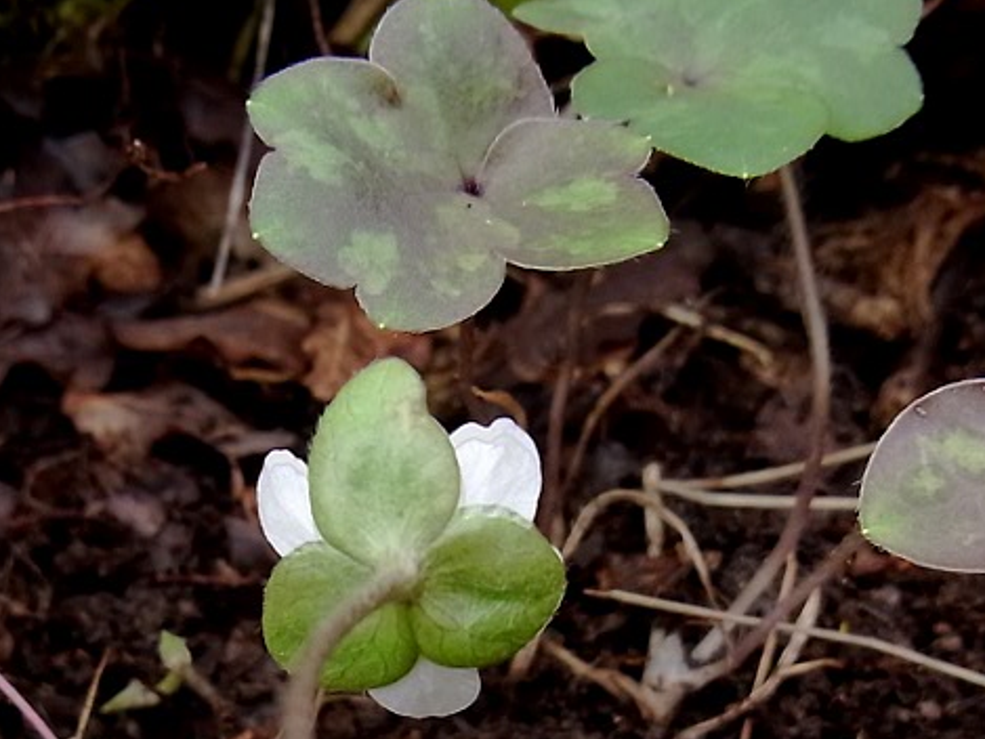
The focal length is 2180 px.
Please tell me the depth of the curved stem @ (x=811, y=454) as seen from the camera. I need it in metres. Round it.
From the lens, the curved stem @ (x=811, y=454) is about 0.23 metres away.
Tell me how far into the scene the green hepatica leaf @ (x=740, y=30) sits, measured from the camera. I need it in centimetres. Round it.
In camera coordinates, the green hepatica leaf @ (x=740, y=30) has a depth of 23 centimetres.
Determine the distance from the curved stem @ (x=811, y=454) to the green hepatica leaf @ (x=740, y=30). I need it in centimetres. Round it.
Measured point to point, the curved stem @ (x=811, y=454) and the green hepatica leaf @ (x=740, y=30) are 5 centimetres apart.
